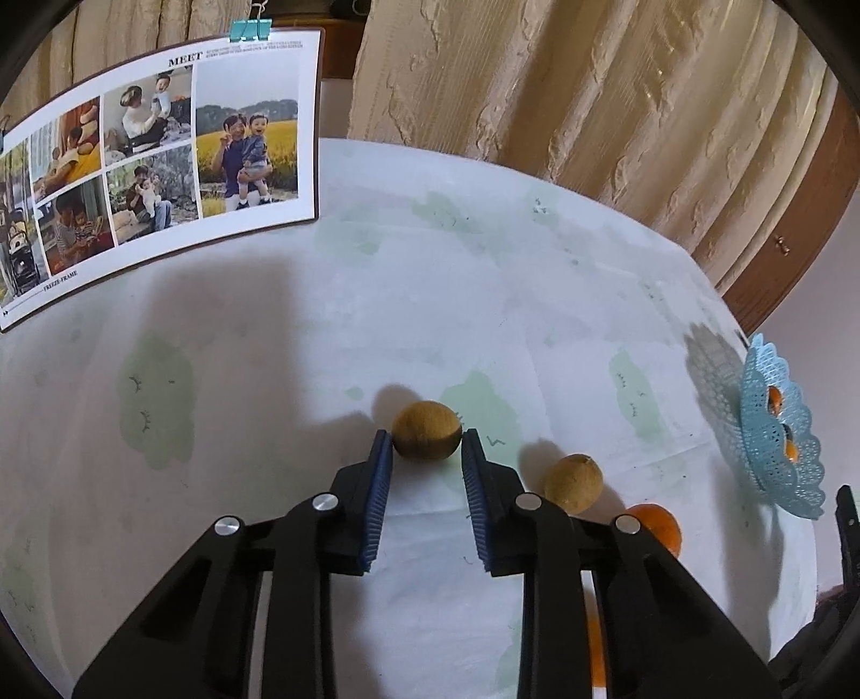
Question: Measuring x from the photo's centre, increasing to the left, is the orange located at (659, 525)'s horizontal error positive or negative?
Answer: negative

Question: If this photo were flipped horizontally, which side of the orange located at (659, 525) would the brown round fruit located at (426, 430) appear on, right or left?
Answer: right

